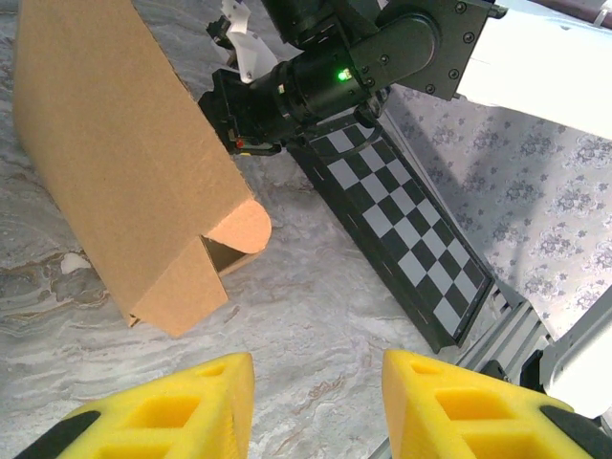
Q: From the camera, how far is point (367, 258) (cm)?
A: 52.1cm.
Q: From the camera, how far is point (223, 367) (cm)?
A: 8.0cm.
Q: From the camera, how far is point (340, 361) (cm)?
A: 42.5cm.
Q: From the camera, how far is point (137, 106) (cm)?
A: 19.7cm.
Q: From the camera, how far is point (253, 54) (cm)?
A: 33.4cm.
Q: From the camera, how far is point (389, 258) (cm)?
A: 49.6cm.
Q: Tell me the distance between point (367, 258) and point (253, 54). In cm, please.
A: 30.1cm.
